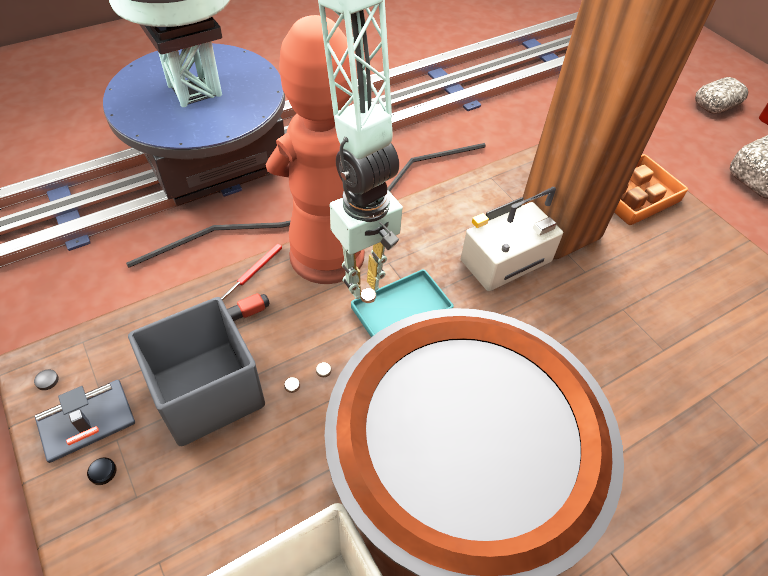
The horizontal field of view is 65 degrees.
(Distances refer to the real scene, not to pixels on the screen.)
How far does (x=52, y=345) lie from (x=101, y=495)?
406mm

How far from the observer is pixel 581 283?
1.587 meters

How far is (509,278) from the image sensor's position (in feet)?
5.112

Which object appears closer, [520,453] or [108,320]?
[520,453]

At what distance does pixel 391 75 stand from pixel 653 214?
101.4 centimetres

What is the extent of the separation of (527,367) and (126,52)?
1983 mm

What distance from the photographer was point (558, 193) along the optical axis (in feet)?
4.920

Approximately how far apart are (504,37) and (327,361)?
1586mm

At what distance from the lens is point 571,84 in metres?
1.321

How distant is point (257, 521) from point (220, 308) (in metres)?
0.440

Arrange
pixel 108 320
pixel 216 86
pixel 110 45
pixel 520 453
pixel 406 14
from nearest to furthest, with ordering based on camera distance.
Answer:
pixel 520 453 → pixel 108 320 → pixel 216 86 → pixel 110 45 → pixel 406 14

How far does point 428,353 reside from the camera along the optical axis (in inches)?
41.14

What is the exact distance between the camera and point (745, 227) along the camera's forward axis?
180.9 centimetres

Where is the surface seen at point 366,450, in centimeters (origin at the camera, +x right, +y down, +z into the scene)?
(-2.7, 24.9, 92.5)

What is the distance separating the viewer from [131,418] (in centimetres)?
129.1

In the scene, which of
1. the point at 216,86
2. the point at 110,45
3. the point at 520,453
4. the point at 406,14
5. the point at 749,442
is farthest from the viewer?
the point at 406,14

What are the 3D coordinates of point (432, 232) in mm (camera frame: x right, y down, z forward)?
(135, -154, 1678)

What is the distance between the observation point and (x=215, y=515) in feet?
3.903

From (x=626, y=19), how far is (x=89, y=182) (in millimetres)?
1517

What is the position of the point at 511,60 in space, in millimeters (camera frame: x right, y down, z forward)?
(478, -852, 2263)

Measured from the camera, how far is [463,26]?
245.2cm

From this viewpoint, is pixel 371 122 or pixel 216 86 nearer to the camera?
pixel 371 122

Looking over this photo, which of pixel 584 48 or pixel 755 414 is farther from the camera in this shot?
pixel 755 414
